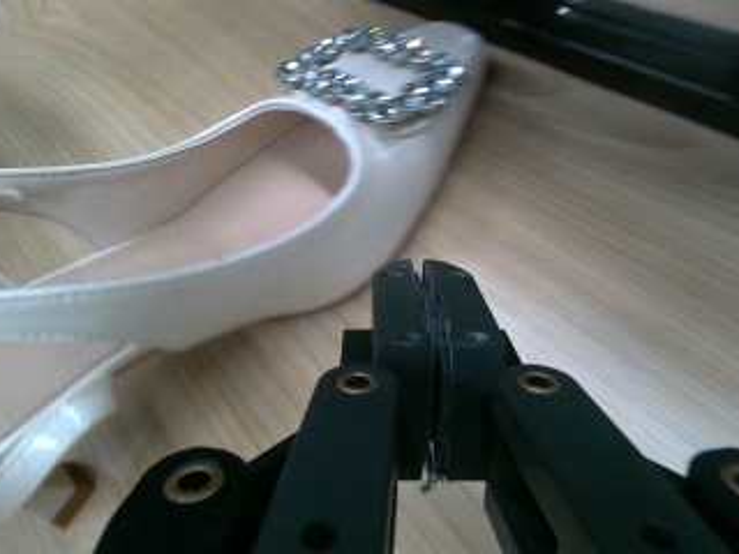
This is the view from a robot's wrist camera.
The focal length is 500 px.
* **closer to camera (point x=479, y=95 vs point x=123, y=70):** point x=479, y=95
* **closer to camera (point x=202, y=222 vs point x=596, y=375):** point x=596, y=375
* **closer to camera (point x=130, y=458 vs point x=38, y=93):** point x=130, y=458
* **point x=386, y=100 range from camera (millimeters):** 144
* **point x=386, y=100 ↔ point x=38, y=93 distance (millimeters):** 249
* **distance from point x=123, y=70 to point x=202, y=222 (millimeters):** 143
